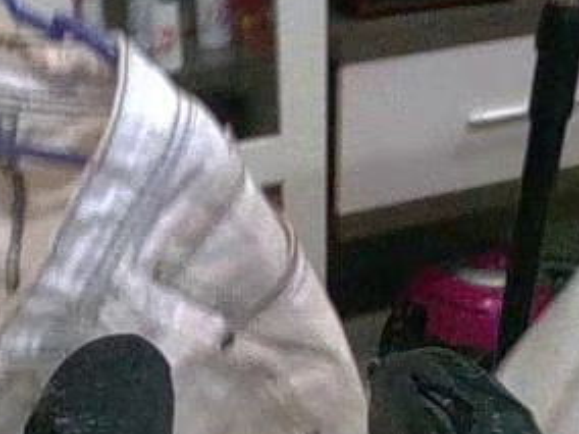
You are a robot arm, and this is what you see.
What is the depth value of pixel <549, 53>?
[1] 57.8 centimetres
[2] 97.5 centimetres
[1]

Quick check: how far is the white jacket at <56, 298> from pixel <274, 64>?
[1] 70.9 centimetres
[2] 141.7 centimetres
[1]

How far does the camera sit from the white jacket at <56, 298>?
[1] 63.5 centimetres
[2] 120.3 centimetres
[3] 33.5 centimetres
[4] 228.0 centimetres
[3]

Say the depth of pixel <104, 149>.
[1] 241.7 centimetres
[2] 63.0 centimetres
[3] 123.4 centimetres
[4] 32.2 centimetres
[4]

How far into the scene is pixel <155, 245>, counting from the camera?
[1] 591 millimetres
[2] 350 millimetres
[2]

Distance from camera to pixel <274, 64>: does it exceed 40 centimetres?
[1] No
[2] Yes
[2]

